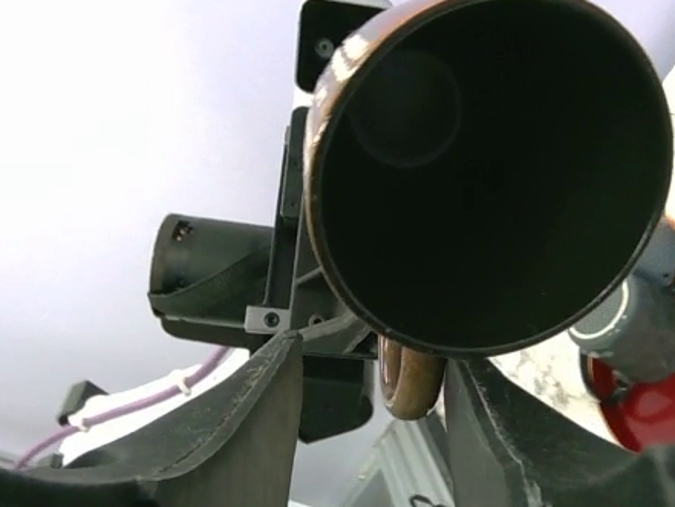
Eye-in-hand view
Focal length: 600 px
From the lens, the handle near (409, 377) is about 13cm away.
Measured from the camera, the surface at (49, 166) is 69cm away.
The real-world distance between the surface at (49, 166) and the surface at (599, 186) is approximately 69cm.
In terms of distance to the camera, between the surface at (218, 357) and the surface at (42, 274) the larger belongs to the surface at (42, 274).
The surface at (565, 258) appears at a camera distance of 12cm.
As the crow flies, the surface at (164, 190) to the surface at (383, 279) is 64cm.
